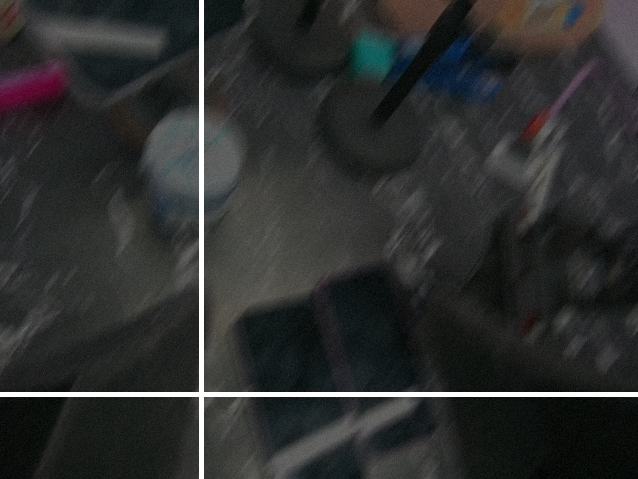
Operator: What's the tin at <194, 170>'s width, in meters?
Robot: 0.061 m
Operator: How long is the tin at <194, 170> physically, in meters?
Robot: 0.089 m
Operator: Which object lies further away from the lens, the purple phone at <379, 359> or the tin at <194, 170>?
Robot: the purple phone
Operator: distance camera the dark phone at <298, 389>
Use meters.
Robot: 0.322 m
